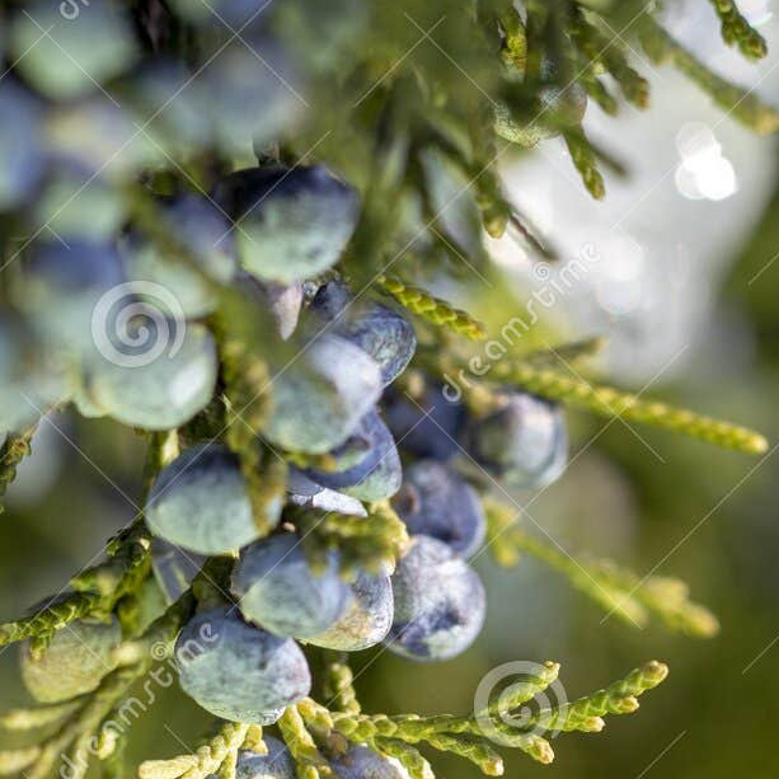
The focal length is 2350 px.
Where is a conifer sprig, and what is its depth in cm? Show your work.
Pixel: (600, 577)
Edge pixels: (487, 525), (717, 632)
Size in pixels = √((717 - 487)² + (632 - 525)²) = 254 px
Actual size ≈ 1.6 cm
Distance = focal length × actual size / size in pixels = 2350 × 1.6 / 254 = 14.8 cm
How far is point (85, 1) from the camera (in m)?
0.117
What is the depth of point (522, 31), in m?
0.126
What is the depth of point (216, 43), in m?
0.119
